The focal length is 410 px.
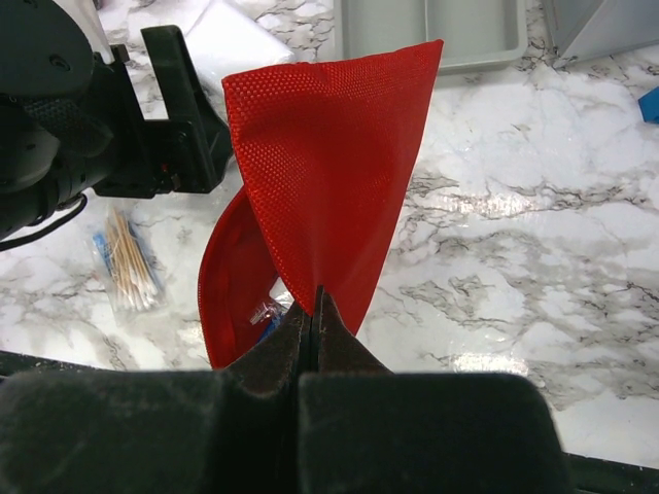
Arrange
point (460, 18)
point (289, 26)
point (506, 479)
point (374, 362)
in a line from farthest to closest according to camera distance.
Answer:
1. point (289, 26)
2. point (460, 18)
3. point (374, 362)
4. point (506, 479)

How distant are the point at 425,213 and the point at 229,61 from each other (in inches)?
8.48

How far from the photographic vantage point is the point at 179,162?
262 millimetres

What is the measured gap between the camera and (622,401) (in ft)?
1.022

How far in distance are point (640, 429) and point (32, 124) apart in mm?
425

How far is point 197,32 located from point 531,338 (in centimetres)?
38.9

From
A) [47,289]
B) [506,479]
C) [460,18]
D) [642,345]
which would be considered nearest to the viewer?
[506,479]

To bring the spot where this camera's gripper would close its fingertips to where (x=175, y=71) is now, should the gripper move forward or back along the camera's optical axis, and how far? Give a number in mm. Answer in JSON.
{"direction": "forward", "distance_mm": 85}

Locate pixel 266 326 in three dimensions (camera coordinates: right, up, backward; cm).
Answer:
(-3.5, -4.1, -21.2)

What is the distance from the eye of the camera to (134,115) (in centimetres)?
23.4

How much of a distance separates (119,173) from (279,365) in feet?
0.745

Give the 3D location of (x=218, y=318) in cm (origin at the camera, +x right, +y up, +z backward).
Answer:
(-5.6, -3.4, -19.8)

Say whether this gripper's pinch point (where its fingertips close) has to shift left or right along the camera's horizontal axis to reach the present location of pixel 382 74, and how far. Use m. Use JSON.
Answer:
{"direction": "right", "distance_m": 0.023}

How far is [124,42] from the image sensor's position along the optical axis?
397 mm

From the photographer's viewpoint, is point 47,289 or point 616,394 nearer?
point 616,394

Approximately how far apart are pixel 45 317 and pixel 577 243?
0.506 metres

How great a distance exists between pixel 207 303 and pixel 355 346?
0.382ft

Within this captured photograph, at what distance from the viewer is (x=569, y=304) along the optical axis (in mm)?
319

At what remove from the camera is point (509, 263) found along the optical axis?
328mm

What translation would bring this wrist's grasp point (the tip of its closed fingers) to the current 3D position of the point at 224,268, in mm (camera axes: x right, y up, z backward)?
(-44, 11, -39)

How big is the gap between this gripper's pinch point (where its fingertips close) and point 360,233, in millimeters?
30

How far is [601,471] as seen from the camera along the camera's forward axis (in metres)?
0.315

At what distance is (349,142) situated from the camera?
0.128 meters

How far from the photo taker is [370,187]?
0.145 m

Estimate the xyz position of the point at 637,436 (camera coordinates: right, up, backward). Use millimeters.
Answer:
(237, -145, -310)

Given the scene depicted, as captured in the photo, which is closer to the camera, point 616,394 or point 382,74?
point 382,74

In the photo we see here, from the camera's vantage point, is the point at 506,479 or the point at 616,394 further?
the point at 616,394
